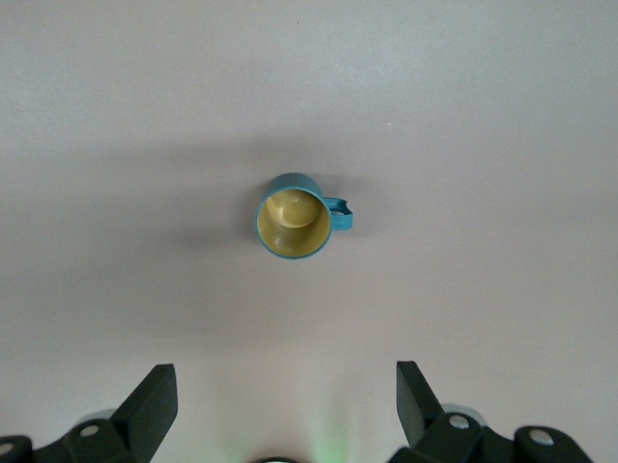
Ignoring sideways offset, the cup is ahead of the fingertips along the gripper's axis by 33 centimetres.
Relative to where the jaws point in the wrist view, the cup is 4 centimetres up.
